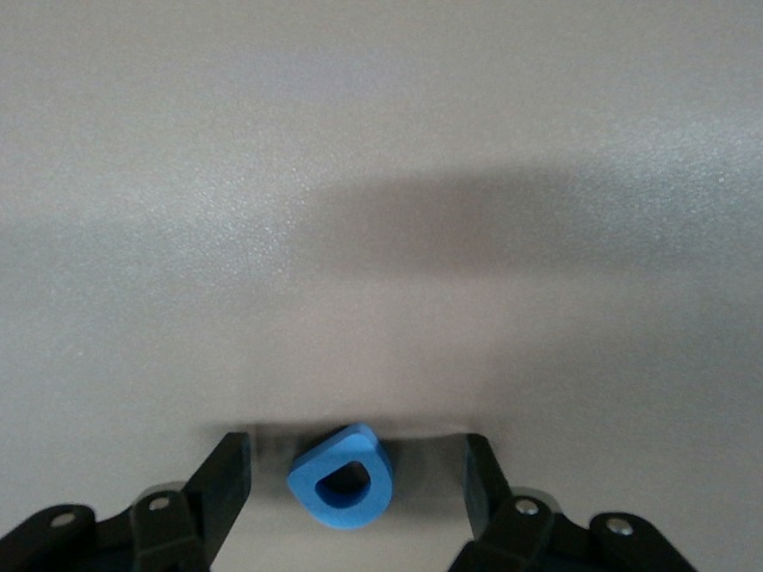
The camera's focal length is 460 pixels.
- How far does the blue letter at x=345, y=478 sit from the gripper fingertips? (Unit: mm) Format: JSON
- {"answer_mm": 8}
